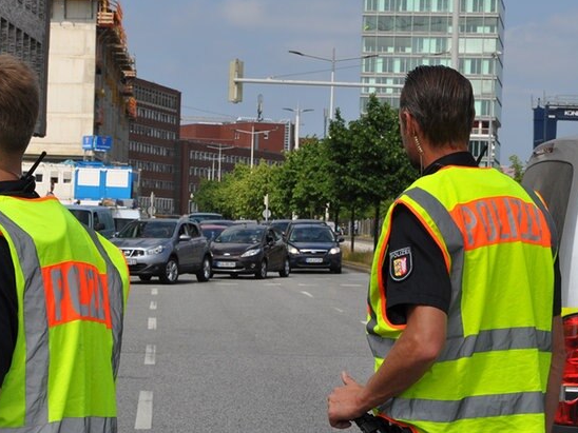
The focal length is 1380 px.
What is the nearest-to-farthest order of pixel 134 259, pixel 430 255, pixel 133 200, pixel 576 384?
pixel 430 255 → pixel 576 384 → pixel 134 259 → pixel 133 200

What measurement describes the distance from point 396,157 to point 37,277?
5370cm

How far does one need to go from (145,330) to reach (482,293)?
15.6 metres

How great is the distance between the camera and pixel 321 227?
44.4 meters

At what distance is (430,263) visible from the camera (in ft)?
11.8

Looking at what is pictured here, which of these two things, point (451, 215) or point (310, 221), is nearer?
point (451, 215)

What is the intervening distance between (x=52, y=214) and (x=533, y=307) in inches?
58.0

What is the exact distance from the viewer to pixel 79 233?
9.87 feet

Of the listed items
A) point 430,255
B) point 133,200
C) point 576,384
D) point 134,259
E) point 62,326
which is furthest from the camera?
point 133,200

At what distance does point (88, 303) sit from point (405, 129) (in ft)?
4.37

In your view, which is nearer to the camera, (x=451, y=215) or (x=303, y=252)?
(x=451, y=215)

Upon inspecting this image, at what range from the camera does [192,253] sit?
113ft

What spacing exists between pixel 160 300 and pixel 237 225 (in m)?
15.4

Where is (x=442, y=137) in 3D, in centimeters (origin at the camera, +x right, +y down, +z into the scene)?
(42, -22, 384)

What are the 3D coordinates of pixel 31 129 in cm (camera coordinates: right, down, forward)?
(-58, -20, 310)

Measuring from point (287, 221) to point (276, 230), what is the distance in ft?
19.4

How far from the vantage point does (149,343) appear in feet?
55.8

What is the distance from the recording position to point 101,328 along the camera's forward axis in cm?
296

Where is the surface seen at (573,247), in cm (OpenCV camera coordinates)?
(95, 10, 465)

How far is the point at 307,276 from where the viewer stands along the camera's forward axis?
41.1 meters

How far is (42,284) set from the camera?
279 centimetres

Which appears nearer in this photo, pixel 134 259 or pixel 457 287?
pixel 457 287

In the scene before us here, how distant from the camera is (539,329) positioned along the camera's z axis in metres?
3.82
